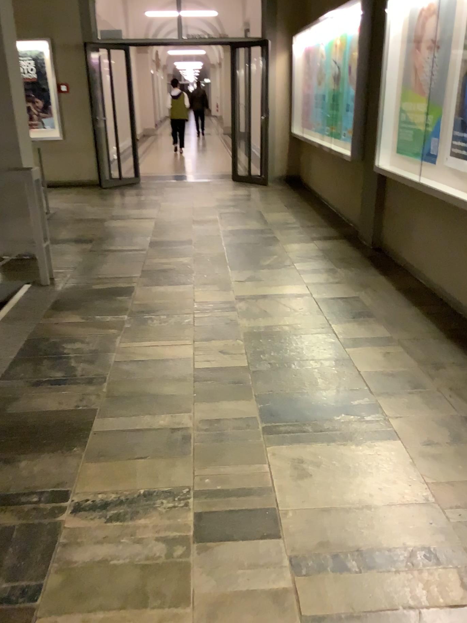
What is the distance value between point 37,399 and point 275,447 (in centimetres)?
123

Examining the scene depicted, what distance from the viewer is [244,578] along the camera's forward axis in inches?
65.7

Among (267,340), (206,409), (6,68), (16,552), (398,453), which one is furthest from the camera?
(6,68)

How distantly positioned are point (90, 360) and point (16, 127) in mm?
2638

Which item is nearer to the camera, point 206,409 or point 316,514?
point 316,514

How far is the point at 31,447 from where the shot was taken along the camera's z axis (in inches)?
91.5

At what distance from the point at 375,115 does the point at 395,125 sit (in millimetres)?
212

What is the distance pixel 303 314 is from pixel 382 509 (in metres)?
1.83

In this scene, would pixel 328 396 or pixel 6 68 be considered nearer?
pixel 328 396

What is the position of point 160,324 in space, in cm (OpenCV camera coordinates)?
(-48, 9, 351)

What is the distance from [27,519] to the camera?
1918 mm

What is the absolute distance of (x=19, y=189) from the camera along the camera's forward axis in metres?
4.43

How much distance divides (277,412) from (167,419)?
52cm

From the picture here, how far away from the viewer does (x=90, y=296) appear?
4.01 meters

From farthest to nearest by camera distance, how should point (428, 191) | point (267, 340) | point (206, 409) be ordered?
1. point (428, 191)
2. point (267, 340)
3. point (206, 409)

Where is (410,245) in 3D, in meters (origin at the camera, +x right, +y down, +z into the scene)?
(1.42, -0.53, 4.35)

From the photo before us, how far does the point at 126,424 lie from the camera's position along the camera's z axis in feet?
8.12

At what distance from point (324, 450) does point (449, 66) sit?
2.69 metres

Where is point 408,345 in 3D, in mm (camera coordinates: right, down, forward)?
(1034, 201, 3210)

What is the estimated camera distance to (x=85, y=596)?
5.31ft

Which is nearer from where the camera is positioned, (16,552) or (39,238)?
(16,552)

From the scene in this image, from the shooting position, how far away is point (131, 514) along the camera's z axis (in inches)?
76.1

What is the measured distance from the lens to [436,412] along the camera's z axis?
8.33 ft
